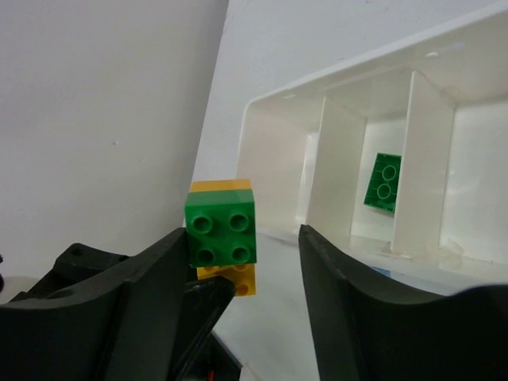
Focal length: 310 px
In a horizontally flipped copy of this image, which side of the yellow brick at pixel 236,184 would the green lego at pixel 383,184 be on, right or left?
=> left
Suppose the yellow brick at pixel 236,184 is centered in the frame; which way should the camera turn to center the green lego at pixel 383,184 instead, right or left?
=> right
If the green lego at pixel 383,184 and the yellow brick at pixel 236,184 were lined up directly in front of the lens without changing how far each is from it, which would be at least partly hidden, the yellow brick at pixel 236,184 or the green lego at pixel 383,184?
=> the green lego
If a radar at the camera scanned the scene, which of the green lego at pixel 383,184 or the green brick at pixel 219,216 would give the longer echo delay?
=> the green lego
